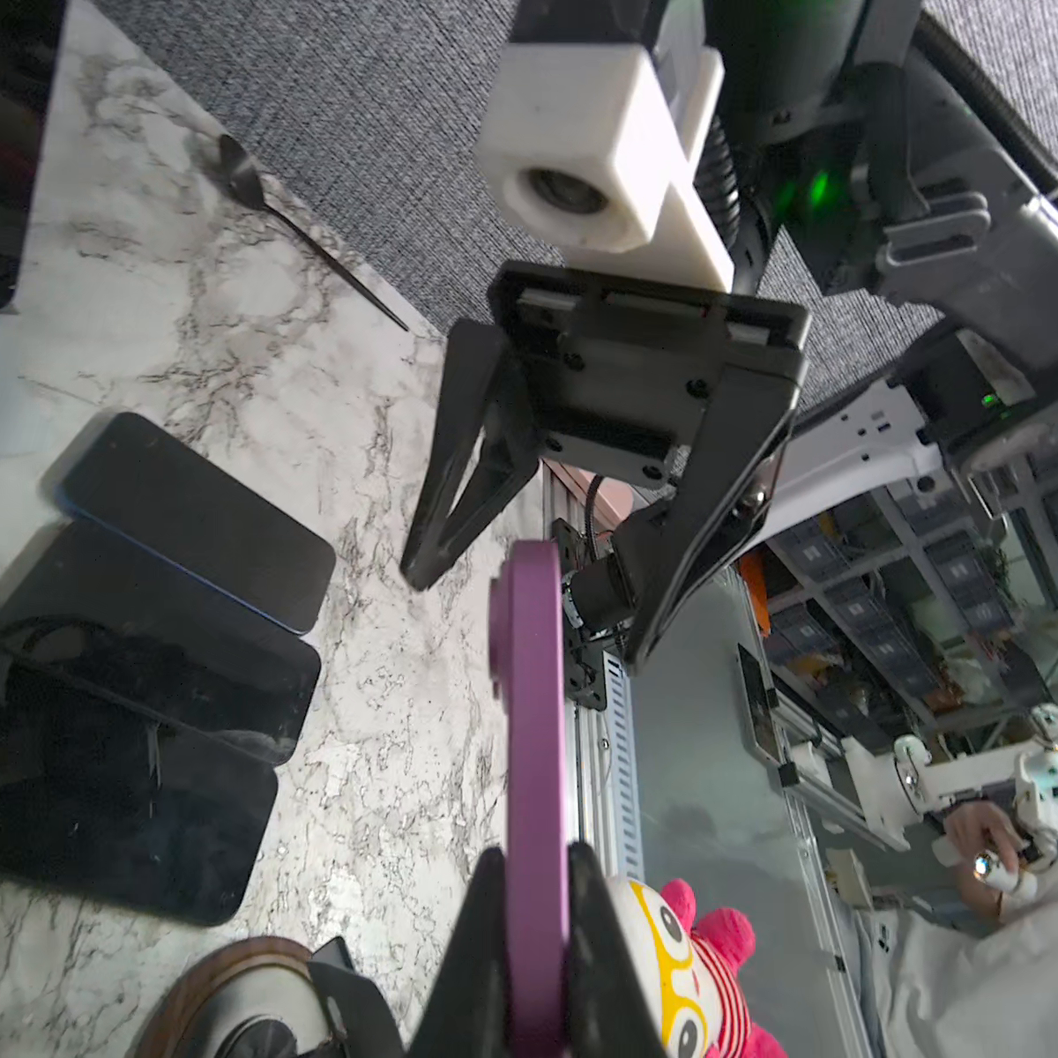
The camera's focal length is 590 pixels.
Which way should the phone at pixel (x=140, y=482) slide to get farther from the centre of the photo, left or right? Left.
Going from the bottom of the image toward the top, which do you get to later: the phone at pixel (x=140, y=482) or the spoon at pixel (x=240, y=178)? The spoon.
